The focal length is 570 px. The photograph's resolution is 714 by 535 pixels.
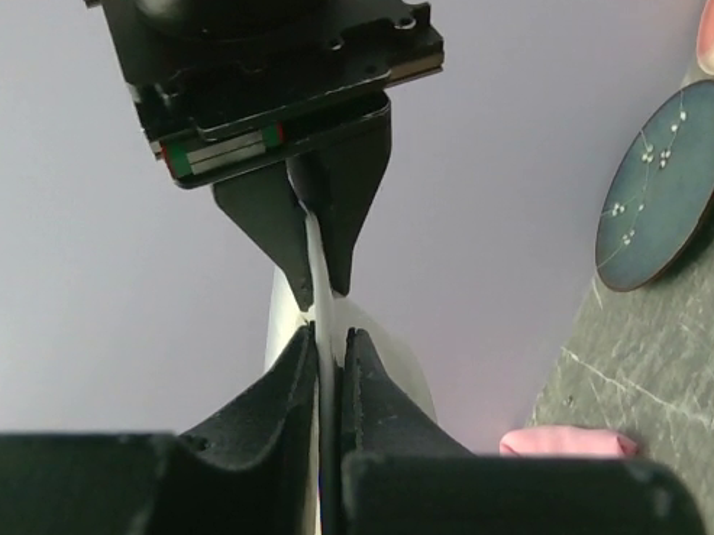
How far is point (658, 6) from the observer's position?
0.61m

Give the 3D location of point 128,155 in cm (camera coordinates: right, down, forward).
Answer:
(-27.5, -13.5, 68.1)

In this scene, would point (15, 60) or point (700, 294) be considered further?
point (15, 60)

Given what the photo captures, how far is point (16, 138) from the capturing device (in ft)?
2.25

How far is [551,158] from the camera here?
65.7 cm

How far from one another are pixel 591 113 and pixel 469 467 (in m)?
0.69

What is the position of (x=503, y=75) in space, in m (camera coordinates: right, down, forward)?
(0.166, -0.217, 0.640)

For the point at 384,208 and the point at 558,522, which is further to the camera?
the point at 384,208

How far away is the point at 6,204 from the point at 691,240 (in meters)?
0.77

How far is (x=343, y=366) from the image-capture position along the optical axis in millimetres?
113

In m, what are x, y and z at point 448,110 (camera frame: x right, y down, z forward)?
(0.105, -0.181, 0.654)

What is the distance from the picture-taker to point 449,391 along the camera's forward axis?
737 millimetres

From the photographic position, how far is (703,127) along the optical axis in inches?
20.34

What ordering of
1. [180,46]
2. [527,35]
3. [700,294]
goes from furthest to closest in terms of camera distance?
[527,35] > [700,294] > [180,46]

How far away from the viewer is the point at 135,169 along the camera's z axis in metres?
0.69

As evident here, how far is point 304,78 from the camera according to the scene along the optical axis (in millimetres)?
141

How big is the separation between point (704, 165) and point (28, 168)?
29.25 inches

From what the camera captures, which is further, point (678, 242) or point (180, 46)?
point (678, 242)

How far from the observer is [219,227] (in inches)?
27.31

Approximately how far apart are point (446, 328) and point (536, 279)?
0.13m

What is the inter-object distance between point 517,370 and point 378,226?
0.26 metres

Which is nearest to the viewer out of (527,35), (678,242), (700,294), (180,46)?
(180,46)

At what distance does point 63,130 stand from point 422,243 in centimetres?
45.4
